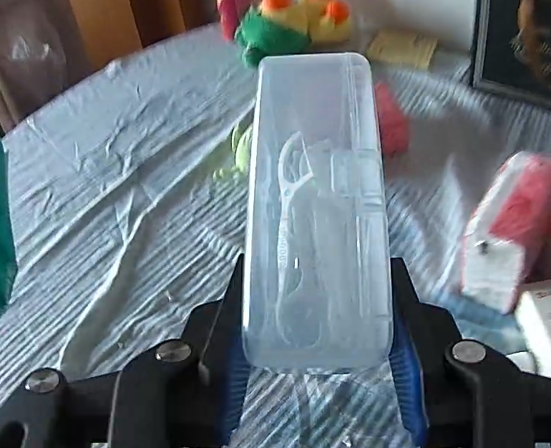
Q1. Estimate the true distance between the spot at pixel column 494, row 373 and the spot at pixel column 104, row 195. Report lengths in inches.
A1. It comes to 19.6 inches.

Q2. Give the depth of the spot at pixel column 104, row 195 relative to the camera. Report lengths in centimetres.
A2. The camera is 50.1 centimetres from the spot at pixel column 104, row 195.

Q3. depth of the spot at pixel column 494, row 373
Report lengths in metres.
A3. The camera is 0.069 metres from the spot at pixel column 494, row 373.

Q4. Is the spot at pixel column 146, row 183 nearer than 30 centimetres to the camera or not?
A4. No.

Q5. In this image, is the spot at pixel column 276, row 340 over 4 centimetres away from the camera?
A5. Yes.

